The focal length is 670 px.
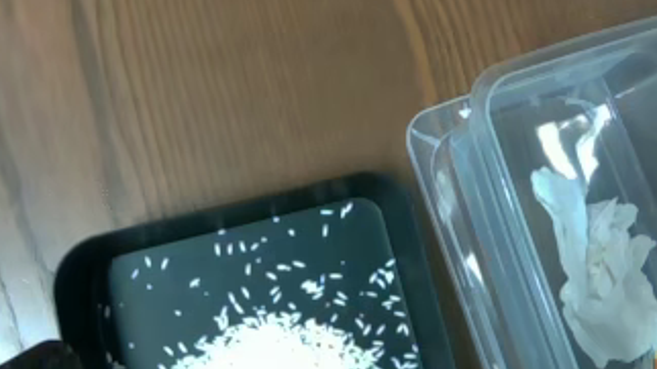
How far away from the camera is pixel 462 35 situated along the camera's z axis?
1.397ft

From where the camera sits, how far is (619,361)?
38.0 centimetres

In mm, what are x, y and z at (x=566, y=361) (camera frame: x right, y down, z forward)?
(114, 85, 316)

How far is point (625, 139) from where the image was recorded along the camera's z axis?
40.5cm

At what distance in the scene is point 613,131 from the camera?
0.41 meters

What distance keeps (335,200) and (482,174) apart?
0.09 meters

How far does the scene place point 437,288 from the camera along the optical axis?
0.40 meters

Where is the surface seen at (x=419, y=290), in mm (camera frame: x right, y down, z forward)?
(54, 62, 395)

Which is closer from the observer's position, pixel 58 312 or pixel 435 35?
pixel 58 312

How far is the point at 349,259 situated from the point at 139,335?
0.12 meters

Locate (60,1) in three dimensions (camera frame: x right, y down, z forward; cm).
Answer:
(-16.0, -11.1, 40.2)

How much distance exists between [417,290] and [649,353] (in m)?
0.14

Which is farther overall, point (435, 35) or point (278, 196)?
point (435, 35)

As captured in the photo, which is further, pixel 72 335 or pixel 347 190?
pixel 347 190

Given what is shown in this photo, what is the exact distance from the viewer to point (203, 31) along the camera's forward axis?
40.8 centimetres

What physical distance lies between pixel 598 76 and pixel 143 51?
27.5cm

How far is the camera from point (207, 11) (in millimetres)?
410

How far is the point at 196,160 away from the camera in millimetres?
398

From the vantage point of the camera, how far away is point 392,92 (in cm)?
41.6

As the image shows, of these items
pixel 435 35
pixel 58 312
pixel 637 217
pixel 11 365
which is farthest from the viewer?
pixel 435 35

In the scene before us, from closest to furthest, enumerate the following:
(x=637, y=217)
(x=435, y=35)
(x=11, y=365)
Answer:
(x=11, y=365) → (x=637, y=217) → (x=435, y=35)

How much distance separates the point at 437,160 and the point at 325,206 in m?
0.07

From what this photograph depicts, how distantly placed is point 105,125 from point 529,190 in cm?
25.2
